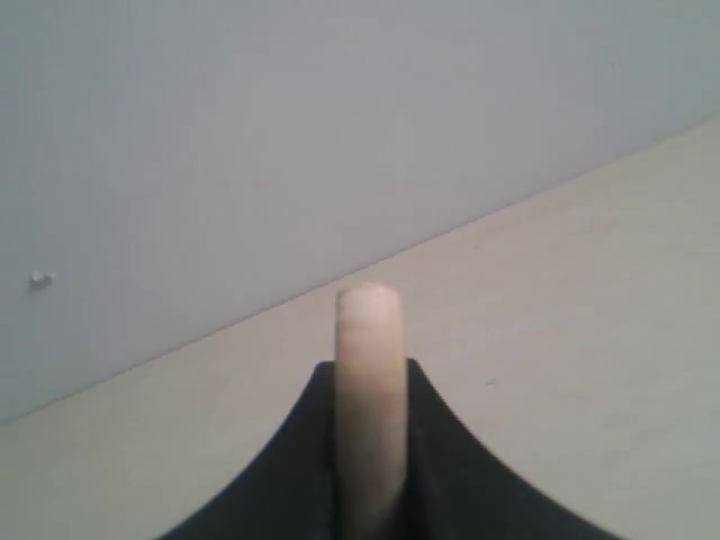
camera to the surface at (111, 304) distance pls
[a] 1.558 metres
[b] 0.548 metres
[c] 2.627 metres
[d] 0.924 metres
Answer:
b
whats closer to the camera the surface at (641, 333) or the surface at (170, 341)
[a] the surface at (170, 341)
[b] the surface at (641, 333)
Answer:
b
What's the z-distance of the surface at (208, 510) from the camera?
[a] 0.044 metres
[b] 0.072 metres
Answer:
b
